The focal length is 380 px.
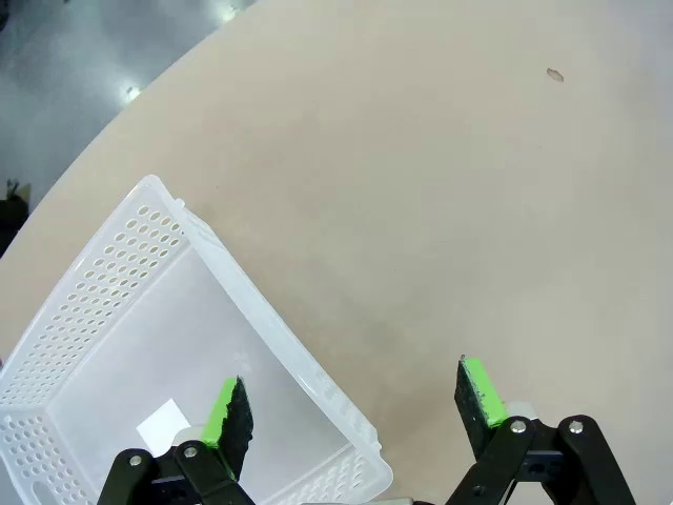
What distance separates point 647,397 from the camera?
0.197 metres

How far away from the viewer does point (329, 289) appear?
248 millimetres

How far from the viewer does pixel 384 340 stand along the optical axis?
238 mm

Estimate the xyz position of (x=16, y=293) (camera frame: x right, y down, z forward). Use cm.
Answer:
(-34.0, 3.7, 30.2)

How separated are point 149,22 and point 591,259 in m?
1.979

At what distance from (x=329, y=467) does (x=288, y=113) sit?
0.837 ft

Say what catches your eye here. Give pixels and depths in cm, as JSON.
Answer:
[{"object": "small white label", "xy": [163, 426], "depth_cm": 25.5}, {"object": "basket", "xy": [100, 289], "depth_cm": 23.7}]

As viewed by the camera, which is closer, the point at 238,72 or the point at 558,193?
the point at 558,193

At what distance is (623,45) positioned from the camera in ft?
0.772

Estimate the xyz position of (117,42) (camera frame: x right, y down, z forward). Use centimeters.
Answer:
(-108.7, -107.1, 145.8)

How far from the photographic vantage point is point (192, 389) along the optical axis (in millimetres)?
256

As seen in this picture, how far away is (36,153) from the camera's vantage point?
143.9 cm

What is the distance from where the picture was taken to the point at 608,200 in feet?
0.734

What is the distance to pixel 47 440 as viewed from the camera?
0.257 meters

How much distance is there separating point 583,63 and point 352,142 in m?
0.211

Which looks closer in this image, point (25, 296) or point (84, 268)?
point (84, 268)
